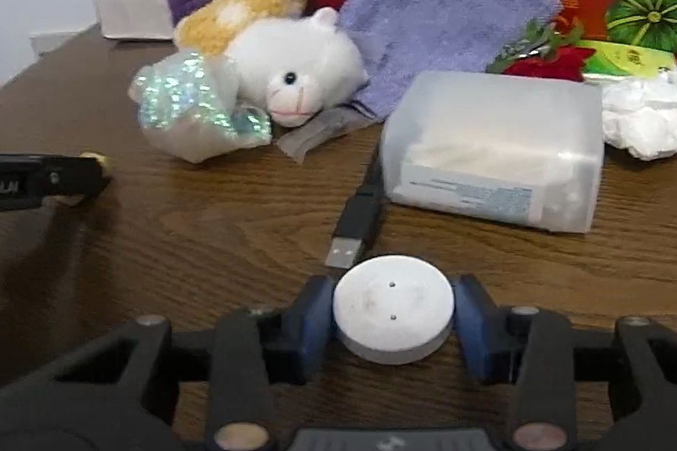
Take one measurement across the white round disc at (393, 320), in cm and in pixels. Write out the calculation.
Real size ≈ 3.5 cm
Endpoints: (393, 254), (393, 365)
Size in pixels = 365 - 254 = 111 px
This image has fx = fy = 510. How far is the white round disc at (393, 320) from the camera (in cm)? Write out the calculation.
Depth = focal length × real size / size in pixels = 510 × 3.5 / 111 = 16.1 cm
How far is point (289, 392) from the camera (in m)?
0.151
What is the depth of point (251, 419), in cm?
6.0
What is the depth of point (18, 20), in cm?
108.0
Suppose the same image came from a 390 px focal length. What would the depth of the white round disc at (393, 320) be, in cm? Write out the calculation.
Depth = focal length × real size / size in pixels = 390 × 3.5 / 111 = 12.3 cm
